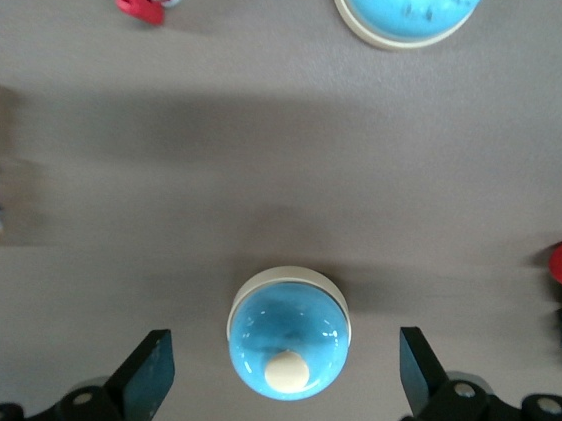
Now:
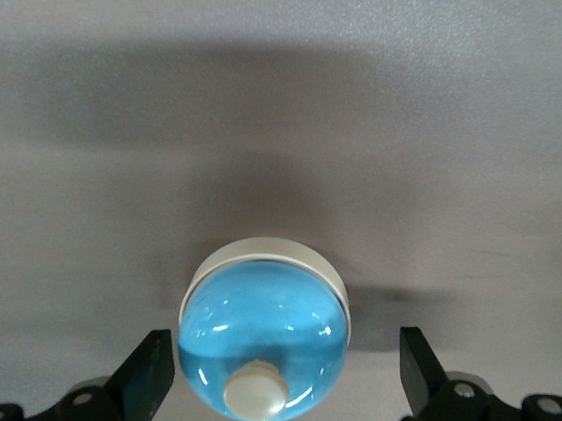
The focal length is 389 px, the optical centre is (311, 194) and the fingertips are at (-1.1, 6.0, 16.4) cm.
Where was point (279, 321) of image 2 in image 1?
[301, 324]
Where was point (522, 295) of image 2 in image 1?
[474, 310]
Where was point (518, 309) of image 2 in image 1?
[472, 320]
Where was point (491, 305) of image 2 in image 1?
[452, 317]
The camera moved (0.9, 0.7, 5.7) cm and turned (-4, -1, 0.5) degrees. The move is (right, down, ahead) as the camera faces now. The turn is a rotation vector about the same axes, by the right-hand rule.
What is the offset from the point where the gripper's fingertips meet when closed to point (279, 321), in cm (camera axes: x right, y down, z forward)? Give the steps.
Same point in image 1: (301, 324)
Lens distortion: small
With the camera's turn undone = (301, 324) rotated by (4, 1, -0.5) degrees = (309, 294)
Parallax in x = 309 - 279 = 30 px
Pixels from centre = 309 - 311 = -2 px
Depth = (focal length * move right - pixels from centre * move ahead) / parallax = (389 * 0.9 - (-2) * 5.7) / 30 = (350.1 - (-11.4)) / 30 = 361.5 / 30 = 12.1 cm
Right of the camera = (x - centre x) * depth / focal length = (279 - 311) * 12.1 / 389 = -1.0 cm
Down from the camera = (y - centre y) * depth / focal length = (321 - 194) * 12.1 / 389 = 4.0 cm
From the fingertips = (right, down, depth) - fingertips = (-1.0, 4.0, 12.1) - (-1.1, 6.0, 16.4) = (0.1, -2.0, -4.3) cm
Between the fingers? no
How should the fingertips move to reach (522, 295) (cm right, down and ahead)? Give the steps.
Same point in image 1: (474, 310)
Lens distortion: small
With the camera's turn undone = (474, 310) rotated by (4, 1, -0.5) degrees = (480, 280)
Parallax in x = 480 - 522 = -42 px
Pixels from centre = 480 - 311 = 169 px
Depth = (focal length * move right - pixels from centre * move ahead) / parallax = (389 * 0.9 - 169 * 5.7) / (-42) = (350.1 - 963.3) / (-42) = -613.2 / (-42) = 14.6 cm
Right of the camera = (x - centre x) * depth / focal length = (522 - 311) * 14.6 / 389 = 7.9 cm
Down from the camera = (y - centre y) * depth / focal length = (295 - 194) * 14.6 / 389 = 3.8 cm
From the fingertips = (right, down, depth) - fingertips = (7.9, 3.8, 14.6) - (-1.1, 6.0, 16.4) = (9.0, -2.2, -1.8) cm
Between the fingers? no
